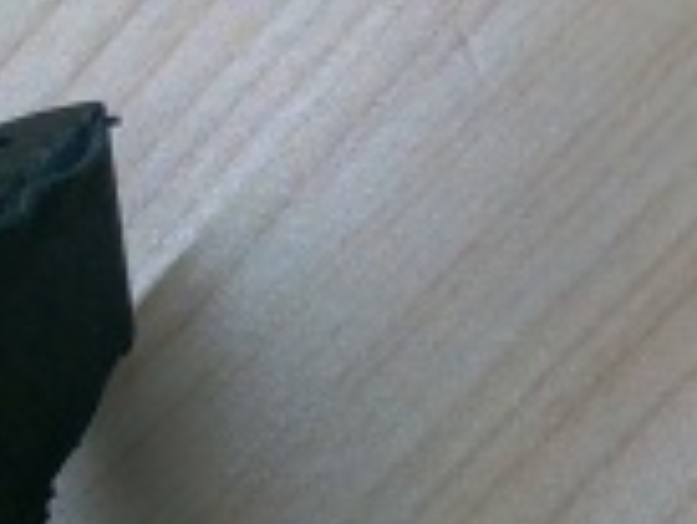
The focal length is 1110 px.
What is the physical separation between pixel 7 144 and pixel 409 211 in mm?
37

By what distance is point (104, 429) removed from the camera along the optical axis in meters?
0.101

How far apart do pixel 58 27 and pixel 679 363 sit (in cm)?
7.1

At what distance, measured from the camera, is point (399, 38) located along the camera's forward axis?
0.370 ft

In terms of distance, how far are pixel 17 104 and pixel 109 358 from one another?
0.032 m

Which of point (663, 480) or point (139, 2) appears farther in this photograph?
point (139, 2)

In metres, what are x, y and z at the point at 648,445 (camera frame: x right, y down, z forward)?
(0.026, 0.016, 0.095)

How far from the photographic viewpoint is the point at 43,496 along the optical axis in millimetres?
81

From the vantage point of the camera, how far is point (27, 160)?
0.273 ft

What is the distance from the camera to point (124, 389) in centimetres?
10.3

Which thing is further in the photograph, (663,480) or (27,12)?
(27,12)

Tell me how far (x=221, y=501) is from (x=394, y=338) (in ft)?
0.067

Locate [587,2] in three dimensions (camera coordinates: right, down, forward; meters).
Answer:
(0.025, -0.027, 0.112)

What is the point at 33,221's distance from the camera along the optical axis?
7.9 centimetres

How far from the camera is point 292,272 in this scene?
10.5 cm

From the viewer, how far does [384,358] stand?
10.1 cm

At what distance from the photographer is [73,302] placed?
8.6 cm

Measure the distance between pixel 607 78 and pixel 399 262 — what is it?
29 mm

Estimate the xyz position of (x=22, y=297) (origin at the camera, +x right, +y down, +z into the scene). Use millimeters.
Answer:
(-22, 2, 78)

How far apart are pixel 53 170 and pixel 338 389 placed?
0.032 metres
